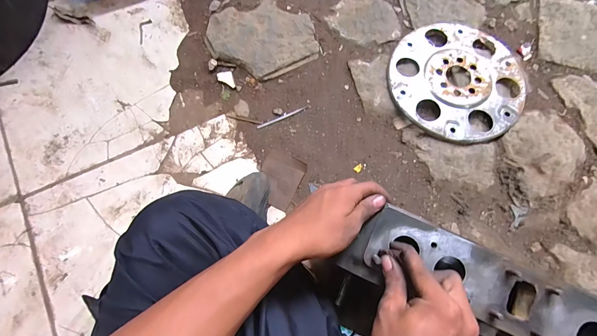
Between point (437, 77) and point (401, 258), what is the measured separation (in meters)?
0.411

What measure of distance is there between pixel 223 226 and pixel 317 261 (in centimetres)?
22.9

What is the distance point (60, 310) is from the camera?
47.7 centimetres

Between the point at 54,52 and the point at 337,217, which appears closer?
the point at 337,217

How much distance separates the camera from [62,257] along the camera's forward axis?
50.2 centimetres

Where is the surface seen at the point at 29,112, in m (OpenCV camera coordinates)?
(-0.514, -0.105, 0.574)

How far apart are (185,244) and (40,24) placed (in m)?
0.636

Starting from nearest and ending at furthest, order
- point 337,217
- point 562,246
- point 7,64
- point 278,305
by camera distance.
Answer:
point 337,217, point 278,305, point 562,246, point 7,64

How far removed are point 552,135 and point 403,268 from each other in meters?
0.476

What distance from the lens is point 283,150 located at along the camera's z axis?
56.8cm

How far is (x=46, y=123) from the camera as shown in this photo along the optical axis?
564 millimetres

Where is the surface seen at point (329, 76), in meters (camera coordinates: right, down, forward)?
(0.063, -0.187, 0.612)

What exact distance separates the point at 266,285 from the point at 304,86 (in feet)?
1.406

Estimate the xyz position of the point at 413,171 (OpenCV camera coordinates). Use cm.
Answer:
(21.4, 0.7, 56.0)

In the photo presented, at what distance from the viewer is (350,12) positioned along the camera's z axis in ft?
2.109

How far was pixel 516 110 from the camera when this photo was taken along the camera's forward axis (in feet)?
1.864

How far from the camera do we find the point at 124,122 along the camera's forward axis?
0.576 meters

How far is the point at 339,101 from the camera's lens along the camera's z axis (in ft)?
1.973

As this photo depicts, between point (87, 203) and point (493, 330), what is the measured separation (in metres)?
0.633

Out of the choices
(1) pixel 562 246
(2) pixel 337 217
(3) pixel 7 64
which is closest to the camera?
(2) pixel 337 217

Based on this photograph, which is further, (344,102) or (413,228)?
(344,102)

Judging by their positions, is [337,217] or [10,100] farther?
[10,100]

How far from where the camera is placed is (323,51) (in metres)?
0.622
